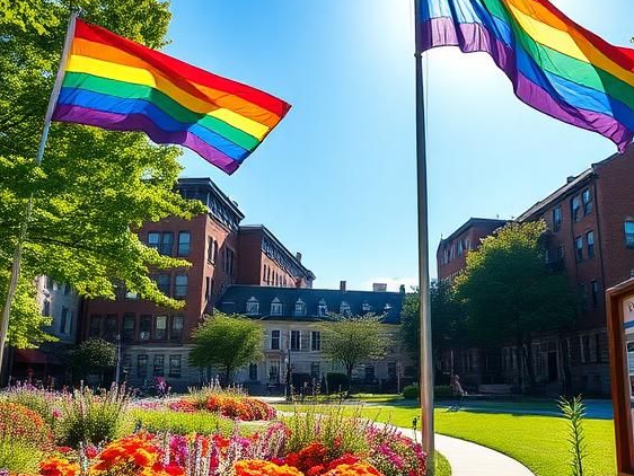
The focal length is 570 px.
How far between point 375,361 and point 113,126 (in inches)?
2051

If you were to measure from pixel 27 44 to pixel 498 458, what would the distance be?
1619 cm

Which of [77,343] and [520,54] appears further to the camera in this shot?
[77,343]

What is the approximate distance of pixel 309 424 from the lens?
8.53 metres

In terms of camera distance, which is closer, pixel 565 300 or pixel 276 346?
pixel 565 300

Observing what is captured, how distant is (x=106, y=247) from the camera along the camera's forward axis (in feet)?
57.1

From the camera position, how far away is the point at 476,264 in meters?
45.6

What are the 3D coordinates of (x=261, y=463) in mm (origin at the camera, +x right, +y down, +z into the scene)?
(-505, 2071, 5198)

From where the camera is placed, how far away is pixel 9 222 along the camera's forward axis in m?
13.5

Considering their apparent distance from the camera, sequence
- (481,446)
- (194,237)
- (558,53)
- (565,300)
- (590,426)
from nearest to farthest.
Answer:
(558,53), (481,446), (590,426), (565,300), (194,237)

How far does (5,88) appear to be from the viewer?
54.8ft

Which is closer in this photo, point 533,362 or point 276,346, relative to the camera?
point 533,362

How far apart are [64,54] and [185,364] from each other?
44.7 meters

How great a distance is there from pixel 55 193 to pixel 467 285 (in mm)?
37227

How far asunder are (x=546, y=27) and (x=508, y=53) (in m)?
0.69

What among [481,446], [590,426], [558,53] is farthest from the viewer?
[590,426]

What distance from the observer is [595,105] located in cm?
805

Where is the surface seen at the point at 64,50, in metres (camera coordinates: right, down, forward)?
(-4.04, -3.01, 9.50)

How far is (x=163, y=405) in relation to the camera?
16314mm

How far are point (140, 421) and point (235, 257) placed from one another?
52.3 m

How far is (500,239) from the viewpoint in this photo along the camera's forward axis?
4559 cm

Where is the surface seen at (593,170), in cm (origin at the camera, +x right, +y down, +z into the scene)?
(2075, -498, 4201)

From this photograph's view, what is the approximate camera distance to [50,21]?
10502 millimetres
